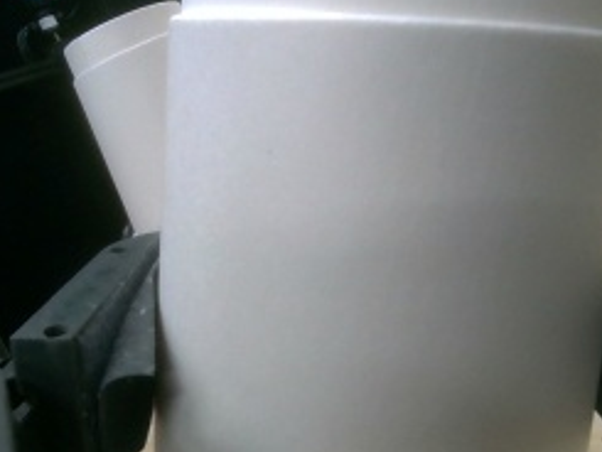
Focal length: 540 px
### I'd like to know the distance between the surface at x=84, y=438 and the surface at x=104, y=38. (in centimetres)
about 20.1 cm

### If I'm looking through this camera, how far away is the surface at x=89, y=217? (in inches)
about 57.3 in

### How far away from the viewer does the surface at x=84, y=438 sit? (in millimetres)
about 66 mm

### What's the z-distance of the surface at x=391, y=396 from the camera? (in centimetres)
about 6.2 cm

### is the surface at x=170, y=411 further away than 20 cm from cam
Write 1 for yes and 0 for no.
0

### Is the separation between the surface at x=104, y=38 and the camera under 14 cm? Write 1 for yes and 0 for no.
0

